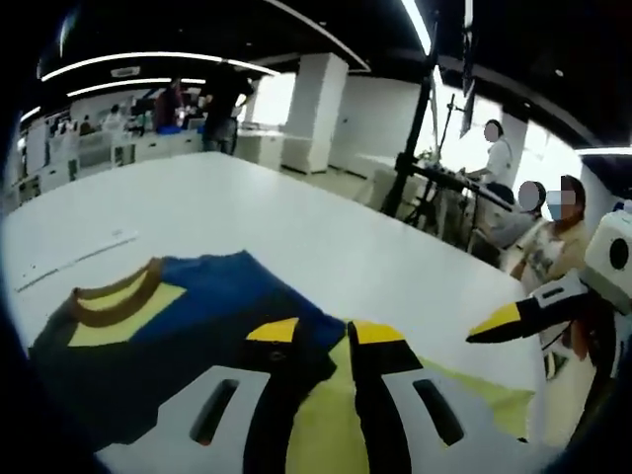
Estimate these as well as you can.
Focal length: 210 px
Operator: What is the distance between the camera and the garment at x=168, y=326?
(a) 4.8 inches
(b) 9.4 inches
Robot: a
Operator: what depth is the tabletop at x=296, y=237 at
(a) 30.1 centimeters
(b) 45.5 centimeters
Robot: a
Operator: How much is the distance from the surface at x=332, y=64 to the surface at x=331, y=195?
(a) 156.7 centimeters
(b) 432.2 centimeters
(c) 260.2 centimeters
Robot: b
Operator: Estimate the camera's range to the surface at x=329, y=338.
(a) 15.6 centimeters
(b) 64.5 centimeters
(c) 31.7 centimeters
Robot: a
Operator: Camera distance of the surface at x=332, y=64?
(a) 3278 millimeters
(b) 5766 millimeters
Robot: a
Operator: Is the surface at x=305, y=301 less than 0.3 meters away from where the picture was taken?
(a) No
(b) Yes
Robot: b
